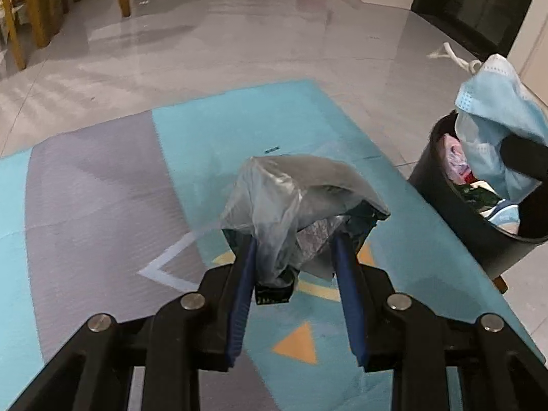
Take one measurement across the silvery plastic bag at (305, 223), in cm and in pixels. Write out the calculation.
Real size ≈ 5.5 cm
Edges: (272, 156), (332, 276)
Size in pixels = √((332 − 272)² + (276 − 156)²) = 134 px
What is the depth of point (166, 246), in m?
0.248
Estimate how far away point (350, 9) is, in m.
1.837
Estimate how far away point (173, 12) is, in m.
1.435
